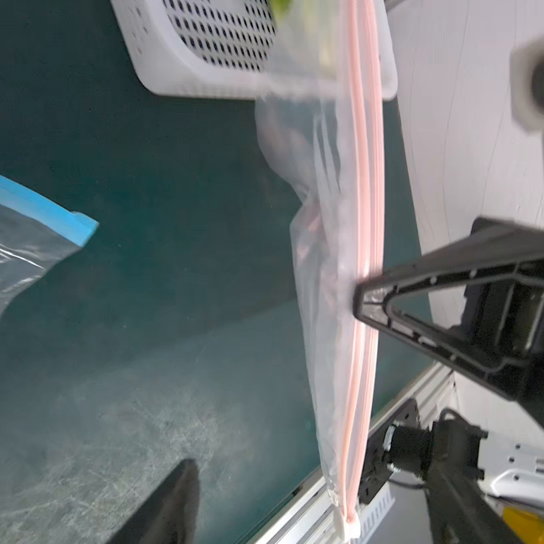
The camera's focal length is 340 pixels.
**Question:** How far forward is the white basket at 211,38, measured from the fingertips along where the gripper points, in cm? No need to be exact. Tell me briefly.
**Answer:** The approach-axis offset between the TCP and the white basket at 211,38 is 36cm.

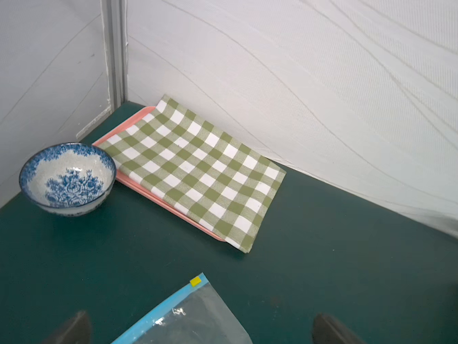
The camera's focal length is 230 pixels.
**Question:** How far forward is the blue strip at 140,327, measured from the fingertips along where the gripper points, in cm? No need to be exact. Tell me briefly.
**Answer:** The approach-axis offset between the TCP and the blue strip at 140,327 is 11cm.

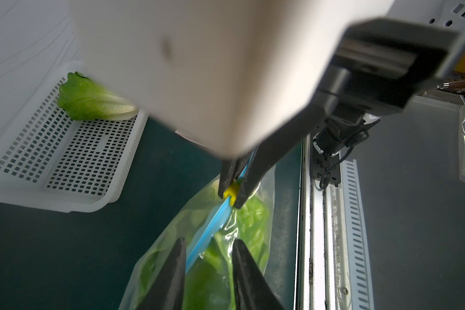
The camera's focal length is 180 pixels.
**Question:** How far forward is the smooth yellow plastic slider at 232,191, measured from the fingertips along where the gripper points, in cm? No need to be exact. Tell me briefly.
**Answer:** The approach-axis offset between the TCP and the smooth yellow plastic slider at 232,191 is 3cm.

